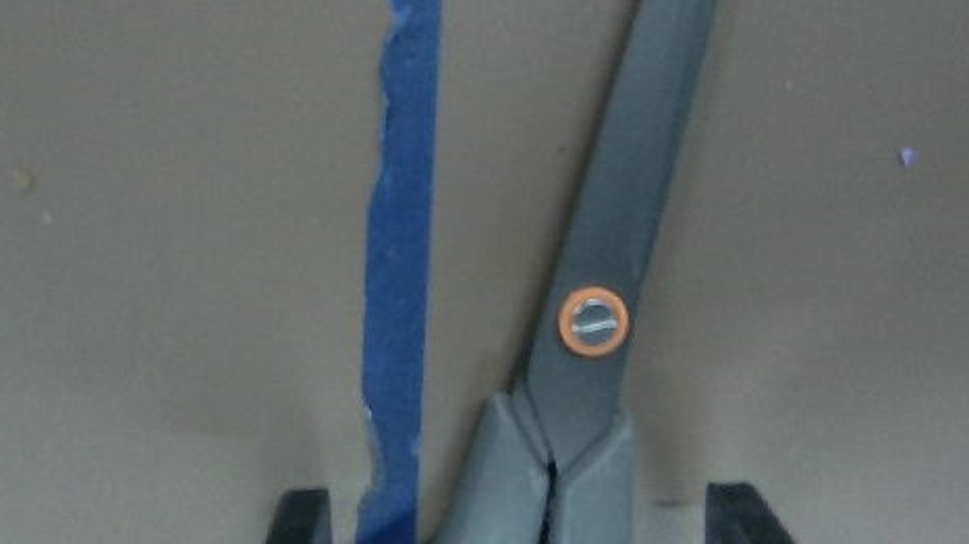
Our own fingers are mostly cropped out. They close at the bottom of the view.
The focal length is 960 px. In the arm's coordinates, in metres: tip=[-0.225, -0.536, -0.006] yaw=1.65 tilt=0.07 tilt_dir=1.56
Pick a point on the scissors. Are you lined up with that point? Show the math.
Scissors: pixel (606, 370)
Where the gripper would land: (516, 531)
Error right in the image ≈ 0.013 m
Error up in the image ≈ 0.031 m
Image right, in the arm's axes = (cos(yaw), sin(yaw)) = (cos(1.65), sin(1.65)) = (-0.079, 0.997)
Image up, in the arm's axes = (-sin(yaw), cos(yaw)) = (-0.997, -0.079)
Move = error right × image right + error up × image up = 0.013 × (-0.079, 0.997) + 0.031 × (-0.997, -0.079) = (-0.032, 0.011) m
New position = tip + move = (-0.225, -0.536) + (-0.032, 0.011) = (-0.257, -0.525) m
Length of the move = √((-0.032)² + 0.011²) = 0.034 m
Lined up (within 0.02 m)? 0.034 ≥ 0.02, so no
